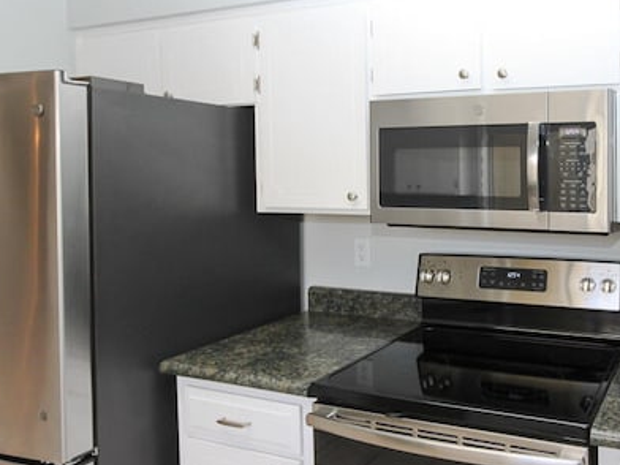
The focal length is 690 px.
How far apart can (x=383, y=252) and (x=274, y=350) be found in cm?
58

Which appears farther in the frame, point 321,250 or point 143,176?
point 321,250

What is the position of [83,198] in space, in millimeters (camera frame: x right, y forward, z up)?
(-568, 1818, 84)

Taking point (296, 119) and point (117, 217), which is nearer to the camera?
point (117, 217)

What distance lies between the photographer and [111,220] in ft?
6.19

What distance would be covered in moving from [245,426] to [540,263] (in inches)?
40.0

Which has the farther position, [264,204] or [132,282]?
[264,204]

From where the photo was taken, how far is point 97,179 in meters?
1.85

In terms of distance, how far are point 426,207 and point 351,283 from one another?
2.07ft

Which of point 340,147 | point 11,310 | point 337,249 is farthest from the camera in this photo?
point 337,249

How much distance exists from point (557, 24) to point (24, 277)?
60.6 inches

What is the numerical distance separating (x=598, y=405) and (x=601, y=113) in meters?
0.74

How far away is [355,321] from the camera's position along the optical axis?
8.11 feet

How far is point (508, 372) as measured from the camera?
6.13 ft

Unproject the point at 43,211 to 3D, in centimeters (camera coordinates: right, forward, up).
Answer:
(-65, 179, 5)

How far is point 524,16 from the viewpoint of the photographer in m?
1.88

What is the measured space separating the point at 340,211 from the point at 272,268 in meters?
0.42

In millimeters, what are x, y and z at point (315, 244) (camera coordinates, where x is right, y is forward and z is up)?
(24, 2638, -46)

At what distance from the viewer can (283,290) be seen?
2.57 metres

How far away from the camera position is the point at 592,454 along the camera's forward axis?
1420 mm

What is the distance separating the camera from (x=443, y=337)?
7.29 feet

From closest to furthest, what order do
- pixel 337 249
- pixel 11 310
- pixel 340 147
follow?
pixel 11 310 → pixel 340 147 → pixel 337 249

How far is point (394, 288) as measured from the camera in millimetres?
2464
